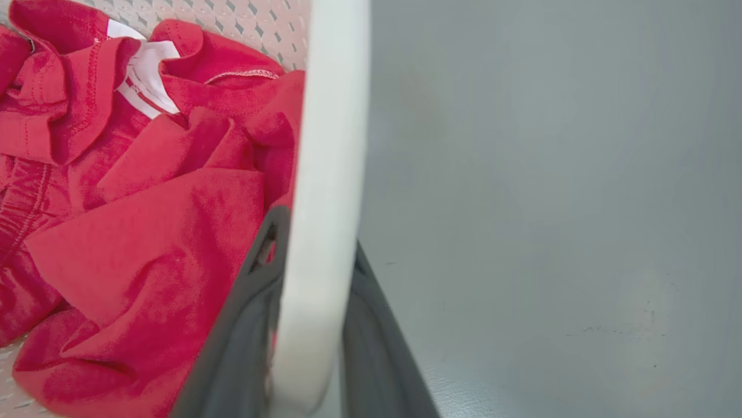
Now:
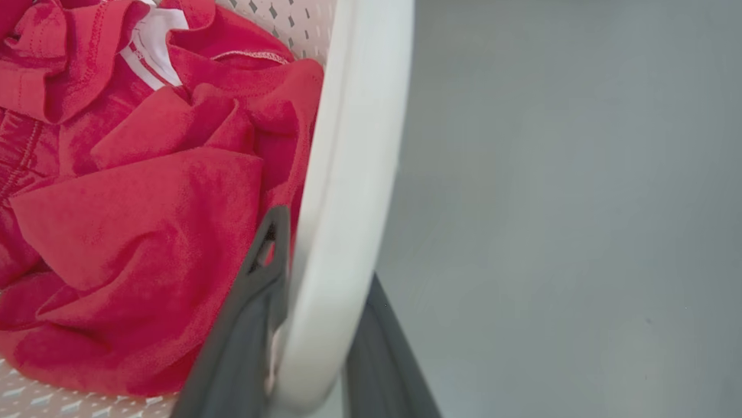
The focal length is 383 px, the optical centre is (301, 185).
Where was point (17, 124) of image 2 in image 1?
[27, 170]
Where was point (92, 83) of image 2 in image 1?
[94, 122]
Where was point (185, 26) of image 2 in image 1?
[176, 55]
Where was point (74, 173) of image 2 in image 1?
[84, 209]
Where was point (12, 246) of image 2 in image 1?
[34, 288]
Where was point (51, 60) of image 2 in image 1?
[53, 105]
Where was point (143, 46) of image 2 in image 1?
[139, 80]
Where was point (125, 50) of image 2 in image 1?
[122, 86]
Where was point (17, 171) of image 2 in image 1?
[32, 215]
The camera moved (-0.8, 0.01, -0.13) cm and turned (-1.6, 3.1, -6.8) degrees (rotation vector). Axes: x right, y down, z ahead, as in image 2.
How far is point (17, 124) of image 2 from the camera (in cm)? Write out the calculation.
Match in image 1: (27, 170)
Lens distortion: small
Corrected for the turn = (27, 170) rotated by (1.6, -3.1, 6.8) degrees = (-2, 123)
Shift in x = -2 - 17 = -19 px
Pixels from centre = -2 - 301 = -303 px
Depth = (focal length * move right - pixels from centre * move ahead) / shift = (383 * (-0.8) - (-303) * (-0.13)) / (-19) = (-306.4 - 39.39) / (-19) = -345.79 / (-19) = 18.2 cm
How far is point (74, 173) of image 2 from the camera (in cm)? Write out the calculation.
Match in image 1: (84, 209)
Lens distortion: small
Corrected for the turn = (84, 209) rotated by (1.6, -3.1, 6.8) degrees = (55, 171)
Shift in x = 55 - 74 = -19 px
Pixels from centre = 55 - 301 = -246 px
Depth = (focal length * move right - pixels from centre * move ahead) / shift = (383 * (-0.8) - (-246) * (-0.13)) / (-19) = (-306.4 - 31.98) / (-19) = -338.38 / (-19) = 17.8 cm
